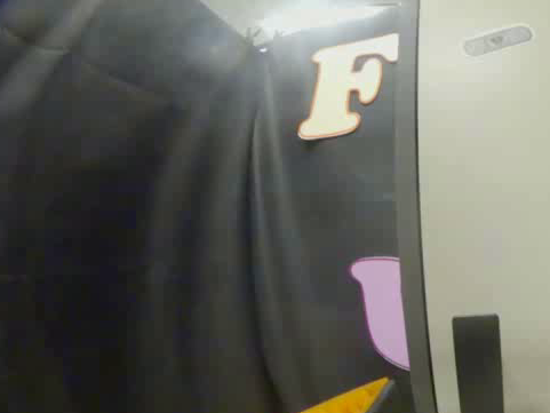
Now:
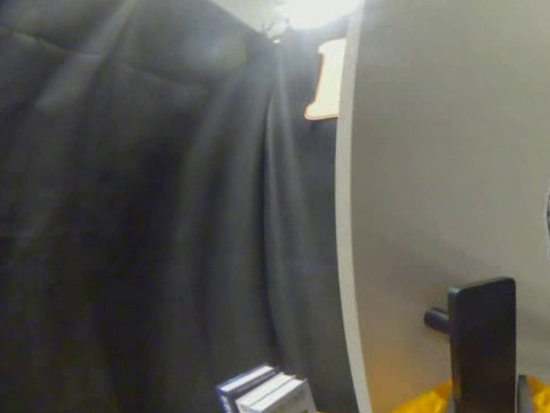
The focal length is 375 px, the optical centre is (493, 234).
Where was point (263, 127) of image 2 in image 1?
[248, 147]
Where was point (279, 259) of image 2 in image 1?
[274, 303]
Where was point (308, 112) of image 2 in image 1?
[302, 131]
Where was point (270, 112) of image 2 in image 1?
[256, 130]
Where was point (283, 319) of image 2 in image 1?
[281, 370]
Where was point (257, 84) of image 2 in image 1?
[241, 95]
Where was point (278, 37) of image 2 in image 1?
[267, 42]
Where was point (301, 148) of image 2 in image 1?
[293, 172]
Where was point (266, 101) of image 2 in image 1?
[252, 116]
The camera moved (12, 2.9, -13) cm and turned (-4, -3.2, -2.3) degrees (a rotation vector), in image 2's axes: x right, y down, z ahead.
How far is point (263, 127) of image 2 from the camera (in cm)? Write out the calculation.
Same point in image 1: (248, 147)
Lens distortion: too large to triangulate
Depth: about 88.0 cm
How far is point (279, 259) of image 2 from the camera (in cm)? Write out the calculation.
Same point in image 1: (274, 303)
Lens distortion: too large to triangulate
Depth: about 86.2 cm
